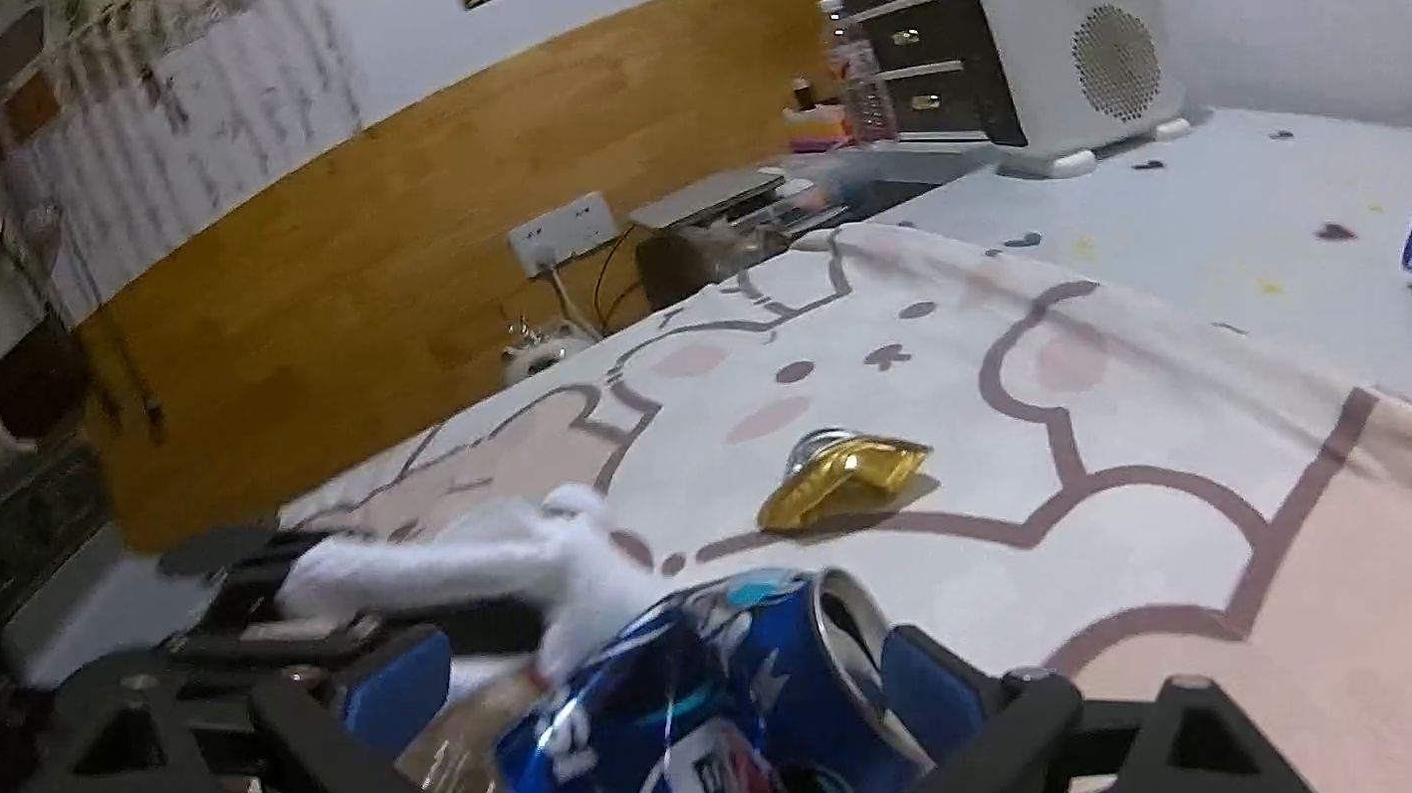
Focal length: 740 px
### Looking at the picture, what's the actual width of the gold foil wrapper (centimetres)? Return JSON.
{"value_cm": 3.6}

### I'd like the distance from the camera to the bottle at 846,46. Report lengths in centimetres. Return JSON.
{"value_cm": 88.7}

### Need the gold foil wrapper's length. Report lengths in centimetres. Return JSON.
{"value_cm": 6.6}

